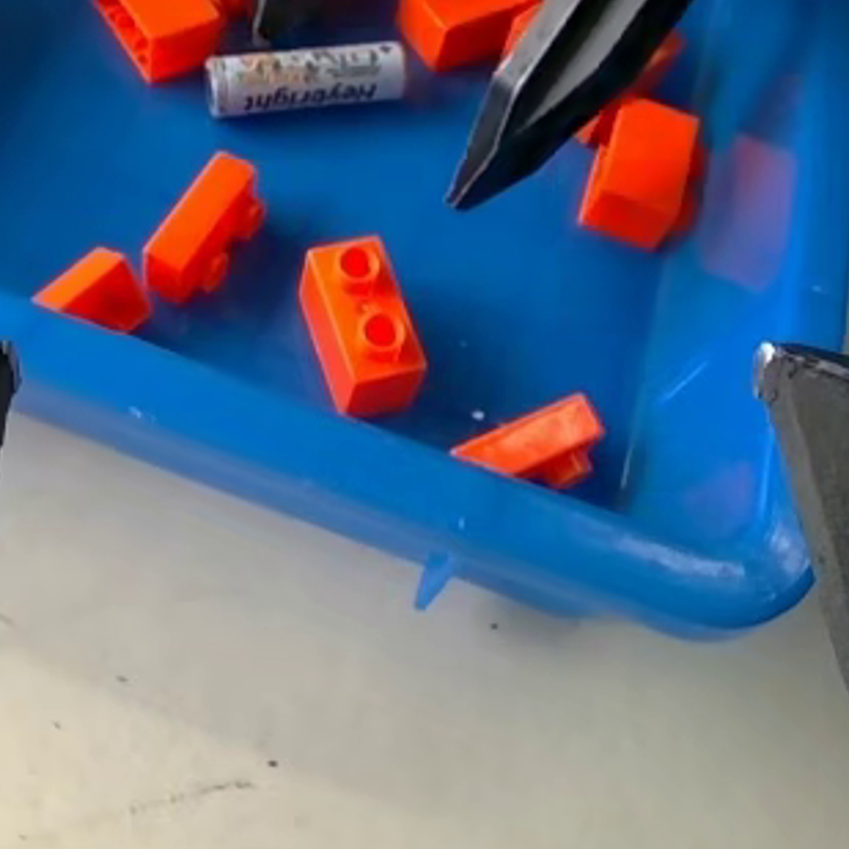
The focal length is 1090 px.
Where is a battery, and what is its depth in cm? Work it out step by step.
Location: (350, 72)
Edge pixels: (210, 88), (405, 70)
Apparent size = √((405 - 210)² + (88 - 70)²) = 196 px
Real size ≈ 4.3 cm
Distance from the camera = focal length × real size / apparent size = 1090 × 4.3 / 196 = 23.9 cm
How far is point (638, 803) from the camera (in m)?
0.183
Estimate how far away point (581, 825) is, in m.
0.180
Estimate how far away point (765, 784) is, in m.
0.187
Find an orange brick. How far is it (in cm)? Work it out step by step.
Location: (355, 311)
Edge pixels: (334, 245), (389, 411)
Apparent size = √((389 - 334)² + (411 - 245)²) = 175 px
Real size ≈ 3.3 cm
Distance from the camera = focal length × real size / apparent size = 1090 × 3.3 / 175 = 20.6 cm
